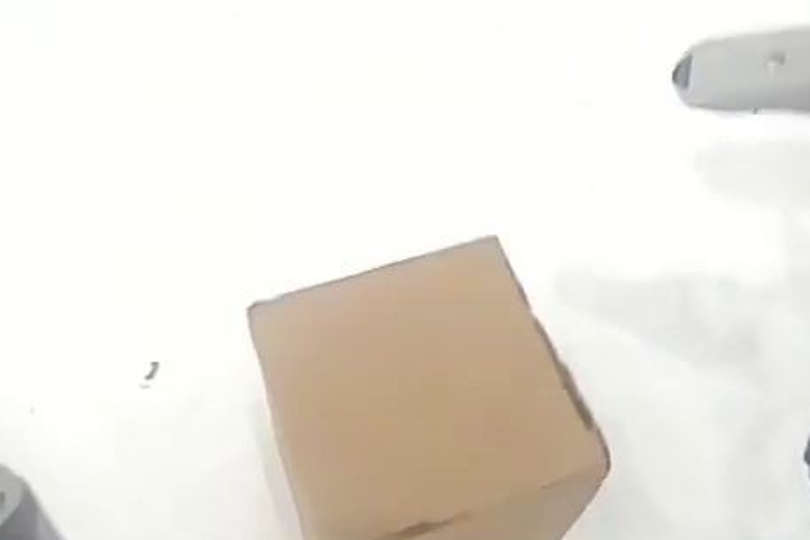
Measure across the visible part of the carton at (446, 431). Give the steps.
Actual size ≈ 8.3 cm
Endpoints: (286, 478), (578, 393)
Size in the image = √((578 − 286)² + (478 − 393)²) = 304 px
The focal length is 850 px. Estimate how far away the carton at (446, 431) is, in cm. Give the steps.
Depth = focal length × actual size / size in the image = 850 × 8.3 / 304 = 23.2 cm
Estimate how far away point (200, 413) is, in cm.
31.3
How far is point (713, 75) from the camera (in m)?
0.243
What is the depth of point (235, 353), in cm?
32.8
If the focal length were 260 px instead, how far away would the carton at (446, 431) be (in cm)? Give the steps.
Depth = focal length × actual size / size in the image = 260 × 8.3 / 304 = 7.1 cm
